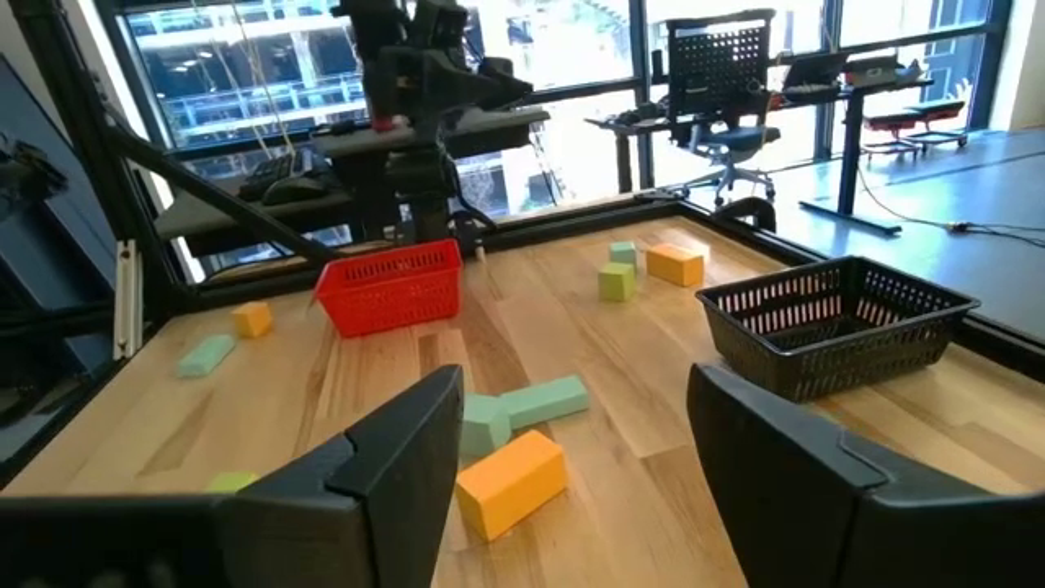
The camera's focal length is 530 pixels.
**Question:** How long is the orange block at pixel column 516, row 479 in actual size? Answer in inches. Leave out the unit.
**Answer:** 2.7

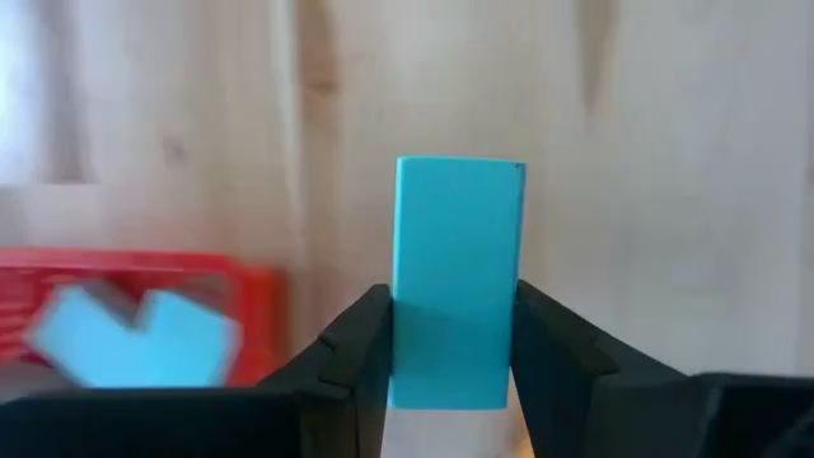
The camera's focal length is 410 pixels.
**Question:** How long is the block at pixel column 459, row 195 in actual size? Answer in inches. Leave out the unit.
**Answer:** 2.2

